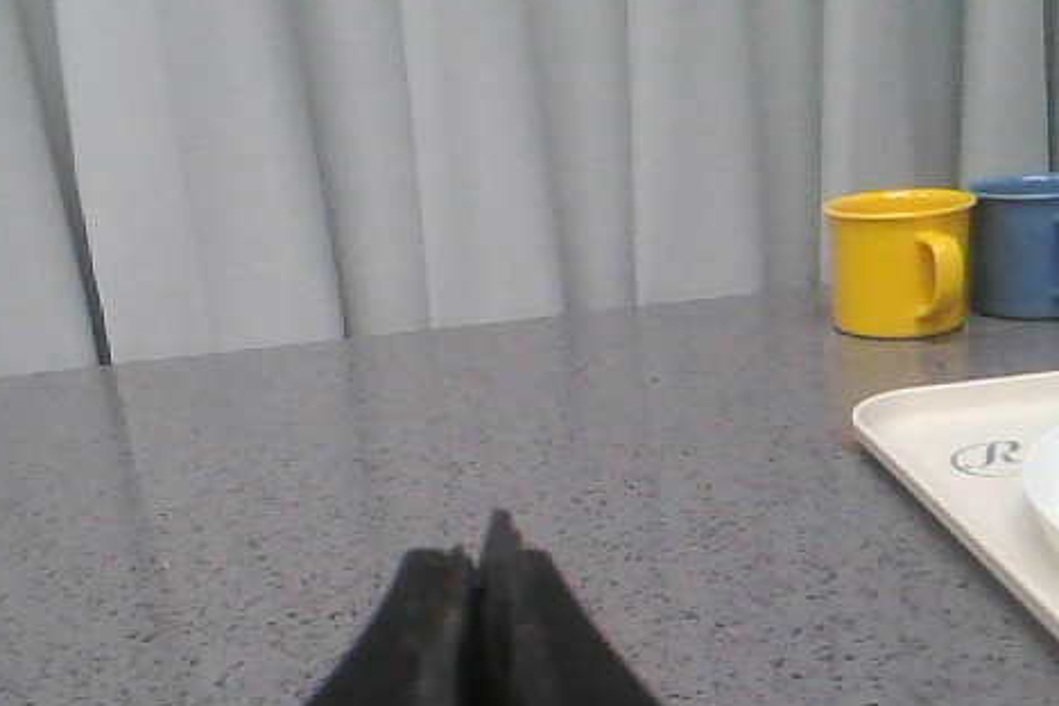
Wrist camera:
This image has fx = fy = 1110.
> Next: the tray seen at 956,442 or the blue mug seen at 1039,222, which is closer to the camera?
tray
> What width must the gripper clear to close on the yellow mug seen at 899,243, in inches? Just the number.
2.8
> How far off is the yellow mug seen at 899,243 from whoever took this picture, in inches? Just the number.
22.5
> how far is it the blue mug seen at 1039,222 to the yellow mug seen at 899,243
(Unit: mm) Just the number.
78
